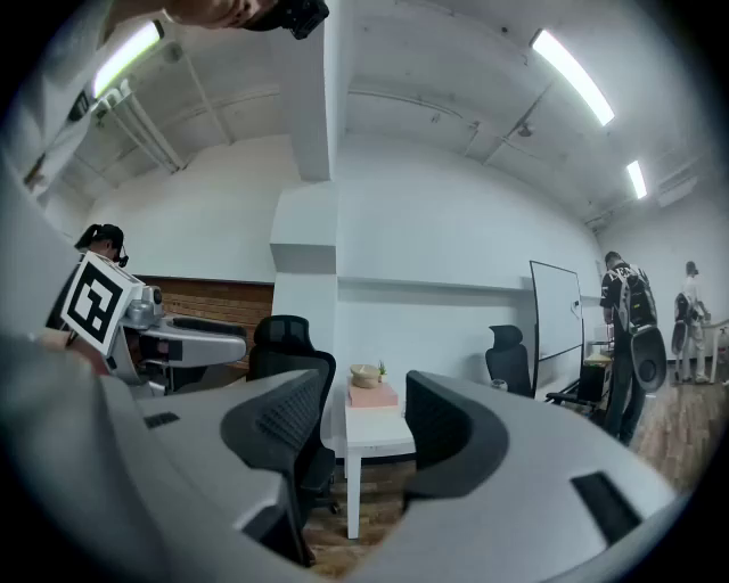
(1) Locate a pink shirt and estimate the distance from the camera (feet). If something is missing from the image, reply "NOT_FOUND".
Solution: NOT_FOUND
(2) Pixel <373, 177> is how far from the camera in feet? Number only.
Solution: 4.3
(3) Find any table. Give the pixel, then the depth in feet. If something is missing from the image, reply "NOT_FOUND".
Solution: <375, 424>, 1.9 feet
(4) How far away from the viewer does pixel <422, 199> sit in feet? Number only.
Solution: 4.3
